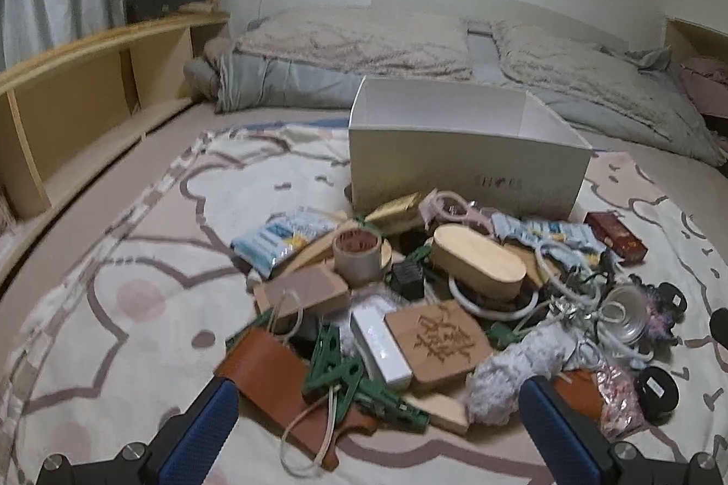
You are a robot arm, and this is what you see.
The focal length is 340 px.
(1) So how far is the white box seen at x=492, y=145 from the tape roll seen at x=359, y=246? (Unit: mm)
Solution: Straight line: 196 millimetres.
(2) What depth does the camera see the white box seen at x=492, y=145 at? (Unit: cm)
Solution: Somewhere near 34.0 centimetres.
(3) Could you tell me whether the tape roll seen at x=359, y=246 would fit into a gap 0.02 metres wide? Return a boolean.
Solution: false
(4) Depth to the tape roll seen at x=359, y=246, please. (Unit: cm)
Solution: About 29.9 centimetres.
